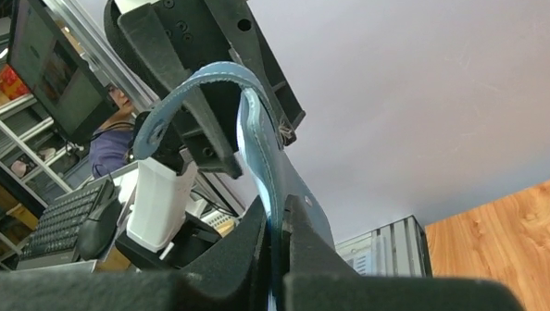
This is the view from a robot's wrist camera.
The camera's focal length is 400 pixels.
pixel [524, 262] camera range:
54 centimetres
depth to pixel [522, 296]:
50 centimetres
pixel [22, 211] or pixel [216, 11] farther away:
pixel [22, 211]
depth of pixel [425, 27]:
59 centimetres
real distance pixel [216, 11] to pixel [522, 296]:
52 centimetres
